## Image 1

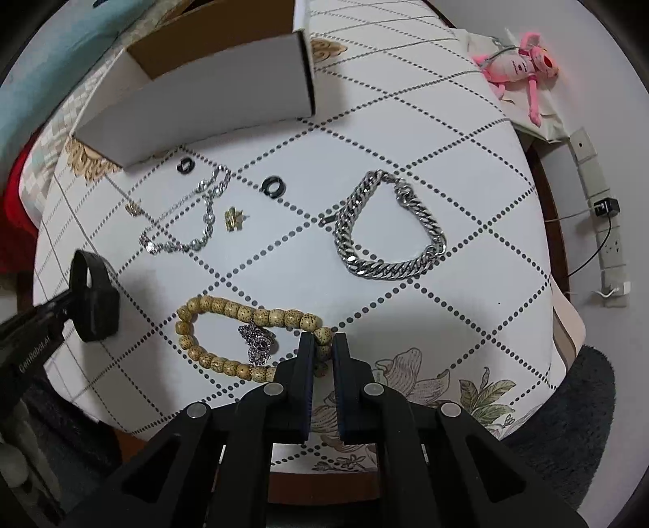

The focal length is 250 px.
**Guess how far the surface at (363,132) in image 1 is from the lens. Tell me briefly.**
Its depth is about 14.1 cm.

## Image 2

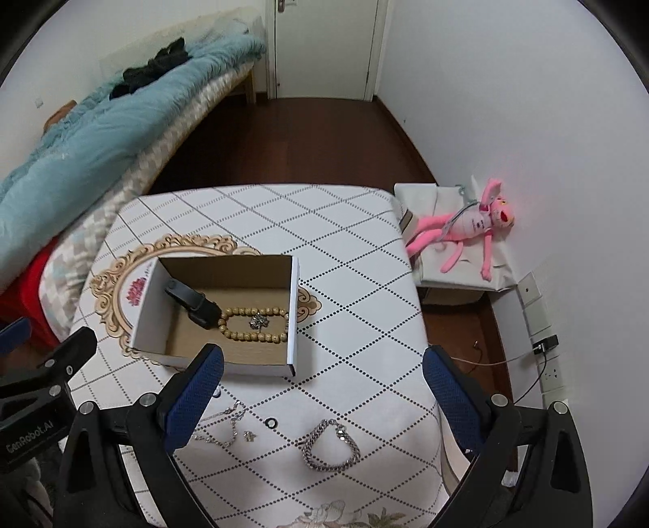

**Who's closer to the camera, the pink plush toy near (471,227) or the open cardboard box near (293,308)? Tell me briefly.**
the open cardboard box

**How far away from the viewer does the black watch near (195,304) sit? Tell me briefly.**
It's about 25.5 cm away.

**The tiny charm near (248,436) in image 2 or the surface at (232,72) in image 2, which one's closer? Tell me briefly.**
The tiny charm near (248,436) in image 2 is in front.

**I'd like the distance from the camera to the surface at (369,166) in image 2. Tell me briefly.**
It's roughly 124.2 cm from the lens.

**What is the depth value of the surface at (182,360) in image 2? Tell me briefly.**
That's 21.3 cm.

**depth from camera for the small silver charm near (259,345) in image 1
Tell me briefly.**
Approximately 13.1 cm.

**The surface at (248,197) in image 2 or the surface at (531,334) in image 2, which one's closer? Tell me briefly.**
The surface at (248,197) in image 2.

